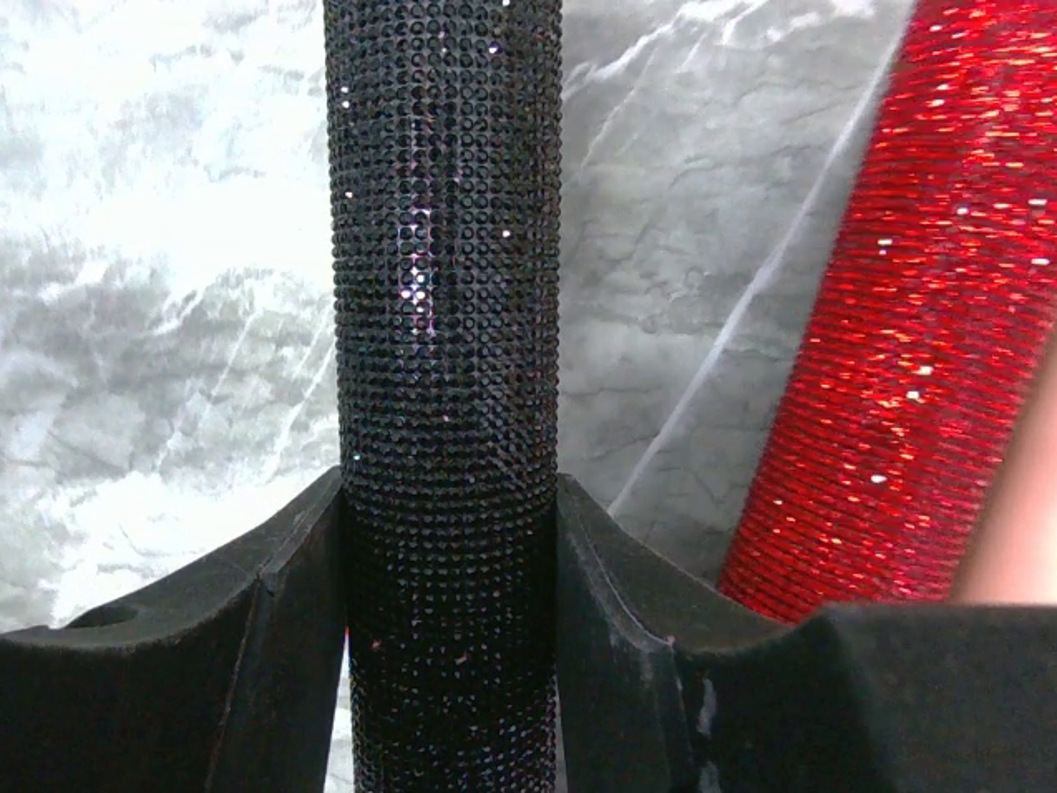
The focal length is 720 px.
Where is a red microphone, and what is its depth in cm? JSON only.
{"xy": [926, 299], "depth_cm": 12.1}
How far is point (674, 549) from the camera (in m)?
0.169
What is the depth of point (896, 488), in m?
0.123
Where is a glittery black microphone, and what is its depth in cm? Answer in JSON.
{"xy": [445, 299], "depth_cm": 11.0}
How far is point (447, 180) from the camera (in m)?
0.107
